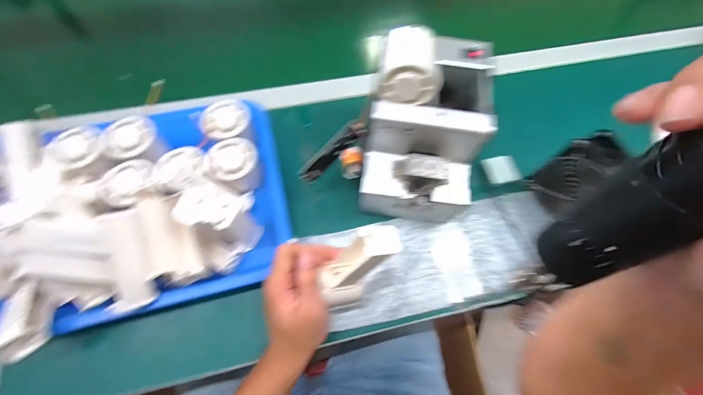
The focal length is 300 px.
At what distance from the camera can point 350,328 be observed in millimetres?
360

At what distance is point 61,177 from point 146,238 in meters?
0.146

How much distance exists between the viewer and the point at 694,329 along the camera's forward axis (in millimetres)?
136

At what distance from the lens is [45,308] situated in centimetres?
32.6

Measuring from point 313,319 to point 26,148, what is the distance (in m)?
0.416

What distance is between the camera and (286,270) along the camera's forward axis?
311 mm

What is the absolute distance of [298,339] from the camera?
11.78 inches

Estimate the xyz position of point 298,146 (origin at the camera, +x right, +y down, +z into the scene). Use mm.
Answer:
(-85, -81, 483)

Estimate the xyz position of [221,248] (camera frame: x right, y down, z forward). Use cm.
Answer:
(-16.1, 6.4, 37.4)

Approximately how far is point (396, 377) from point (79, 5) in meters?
1.248

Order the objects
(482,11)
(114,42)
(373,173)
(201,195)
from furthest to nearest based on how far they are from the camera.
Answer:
(114,42), (482,11), (373,173), (201,195)

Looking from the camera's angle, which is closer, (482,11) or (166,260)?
(166,260)

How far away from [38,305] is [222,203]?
0.741 feet

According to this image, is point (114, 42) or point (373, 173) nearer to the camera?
point (373, 173)

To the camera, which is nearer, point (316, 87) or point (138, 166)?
point (138, 166)

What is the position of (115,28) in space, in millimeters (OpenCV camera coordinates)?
(-796, -570, 1020)

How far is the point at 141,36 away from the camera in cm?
108.6

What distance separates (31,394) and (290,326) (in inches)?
12.20

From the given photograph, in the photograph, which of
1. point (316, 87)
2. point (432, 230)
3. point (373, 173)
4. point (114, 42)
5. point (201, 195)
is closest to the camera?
point (201, 195)

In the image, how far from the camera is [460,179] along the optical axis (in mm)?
361

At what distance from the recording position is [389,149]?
0.368 m

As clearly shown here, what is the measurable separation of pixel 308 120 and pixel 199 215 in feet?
0.762

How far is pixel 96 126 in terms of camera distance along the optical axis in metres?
0.381
